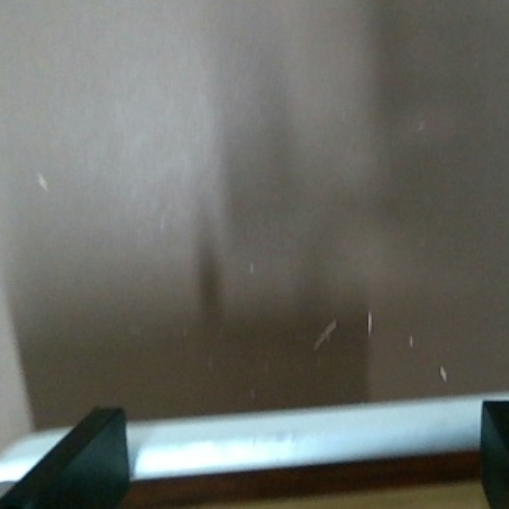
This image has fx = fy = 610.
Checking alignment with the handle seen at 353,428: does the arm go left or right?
right
